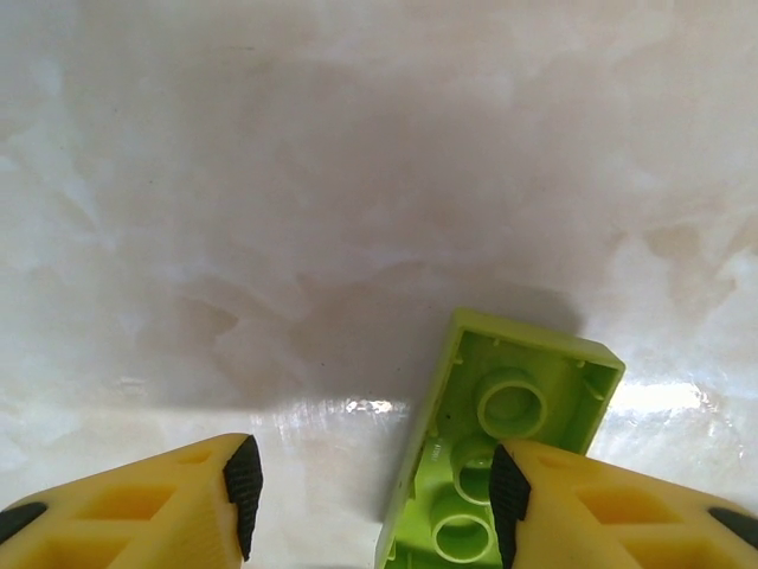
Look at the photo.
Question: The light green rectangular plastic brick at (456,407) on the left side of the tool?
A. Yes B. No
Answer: B.

